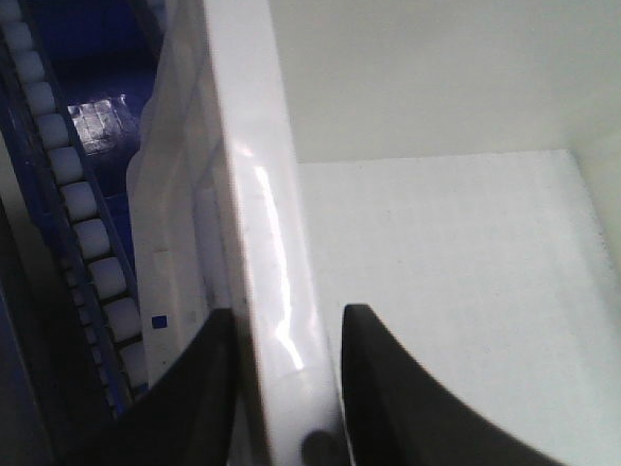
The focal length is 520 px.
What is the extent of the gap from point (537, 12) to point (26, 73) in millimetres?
415

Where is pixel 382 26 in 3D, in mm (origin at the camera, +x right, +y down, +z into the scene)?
(30, -86, 215)

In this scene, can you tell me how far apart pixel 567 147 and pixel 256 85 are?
396 mm

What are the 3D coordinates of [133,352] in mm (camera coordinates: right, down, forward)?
(-123, 83, 365)

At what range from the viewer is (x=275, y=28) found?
0.21 meters

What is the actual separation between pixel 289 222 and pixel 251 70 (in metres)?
0.04

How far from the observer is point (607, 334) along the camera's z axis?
418mm

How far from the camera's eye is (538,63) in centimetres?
28.4

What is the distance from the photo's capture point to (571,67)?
29.9 centimetres

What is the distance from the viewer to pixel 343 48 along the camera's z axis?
22.6 centimetres

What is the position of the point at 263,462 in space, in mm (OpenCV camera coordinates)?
(-8, 41, 95)

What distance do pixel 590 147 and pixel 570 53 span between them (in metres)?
0.18

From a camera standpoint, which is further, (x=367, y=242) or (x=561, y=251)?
(x=561, y=251)

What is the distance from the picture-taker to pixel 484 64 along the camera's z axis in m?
0.27

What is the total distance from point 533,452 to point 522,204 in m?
0.38

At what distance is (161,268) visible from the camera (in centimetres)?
24.4

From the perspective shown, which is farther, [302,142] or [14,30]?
[14,30]

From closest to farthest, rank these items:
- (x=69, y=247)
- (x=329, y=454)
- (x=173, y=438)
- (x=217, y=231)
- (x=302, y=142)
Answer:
(x=173, y=438) < (x=329, y=454) < (x=217, y=231) < (x=302, y=142) < (x=69, y=247)

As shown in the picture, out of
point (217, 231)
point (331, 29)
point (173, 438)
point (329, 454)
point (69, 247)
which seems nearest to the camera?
point (173, 438)

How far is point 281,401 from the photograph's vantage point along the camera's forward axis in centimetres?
9.5

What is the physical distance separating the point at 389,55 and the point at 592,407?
0.991ft

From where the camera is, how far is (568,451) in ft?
1.18

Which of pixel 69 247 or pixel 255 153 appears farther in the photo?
pixel 69 247
